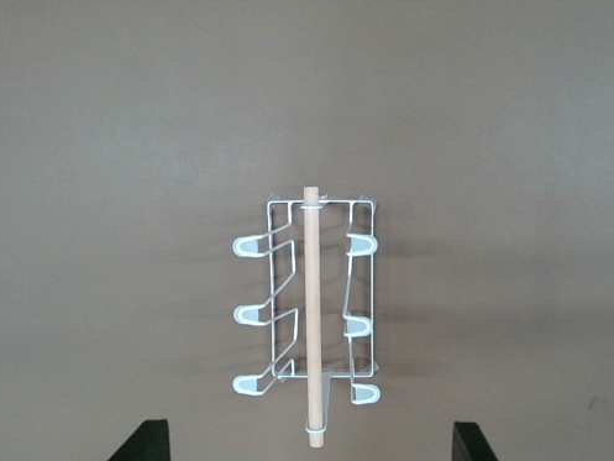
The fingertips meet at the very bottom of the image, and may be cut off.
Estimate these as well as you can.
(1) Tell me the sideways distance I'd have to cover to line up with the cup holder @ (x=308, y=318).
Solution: left: 2.1 cm
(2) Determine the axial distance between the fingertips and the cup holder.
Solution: 28.1 cm
